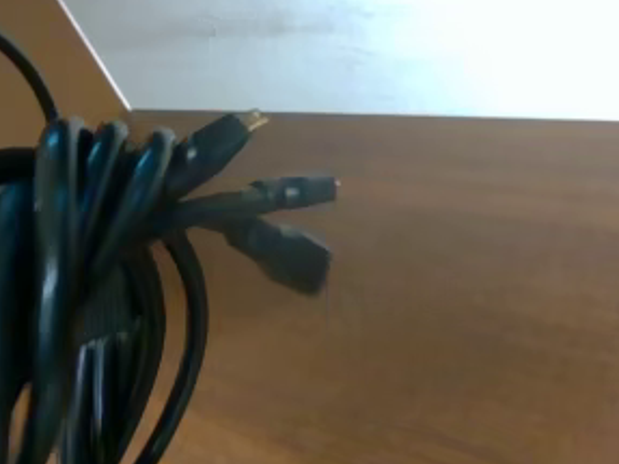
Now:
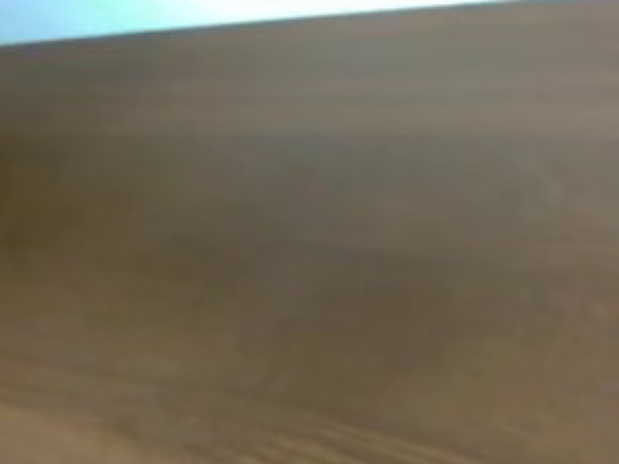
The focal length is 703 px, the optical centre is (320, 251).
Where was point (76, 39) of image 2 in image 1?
[269, 113]
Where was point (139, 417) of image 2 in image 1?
[303, 434]
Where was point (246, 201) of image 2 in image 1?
[418, 265]
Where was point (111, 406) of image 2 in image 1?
[277, 421]
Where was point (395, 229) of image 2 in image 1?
[558, 306]
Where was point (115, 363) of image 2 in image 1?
[284, 386]
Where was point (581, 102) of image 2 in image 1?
out of view
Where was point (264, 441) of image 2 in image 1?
out of view
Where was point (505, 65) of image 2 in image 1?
out of view
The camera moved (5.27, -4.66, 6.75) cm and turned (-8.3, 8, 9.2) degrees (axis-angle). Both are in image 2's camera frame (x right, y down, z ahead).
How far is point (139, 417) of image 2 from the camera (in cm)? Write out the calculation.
In image 1: (303, 434)
Lens distortion: small
With the camera's turn undone = (303, 434) rotated by (8.3, -8, -9.2) degrees = (227, 338)
Parallax in x = 227 − 139 = 88 px
Pixels from centre = 227 − 320 = -93 px
Depth = (focal length × move right − pixels from centre × move ahead) ÷ parallax = (703 × 5.27 − (-93) × 6.75) ÷ 88 = (3704.81 − (-627.75)) ÷ 88 = 4332.56 ÷ 88 = 49.2 cm
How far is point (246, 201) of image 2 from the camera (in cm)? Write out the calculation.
In image 1: (418, 265)
Lens distortion: small
With the camera's turn undone = (418, 265) rotated by (8.3, -8, -9.2) degrees = (313, 155)
Parallax in x = 313 − 246 = 67 px
Pixels from centre = 313 − 320 = -7 px
Depth = (focal length × move right − pixels from centre × move ahead) ÷ parallax = (703 × 5.27 − (-7) × 6.75) ÷ 67 = (3704.81 − (-47.25)) ÷ 67 = 3752.06 ÷ 67 = 56.0 cm
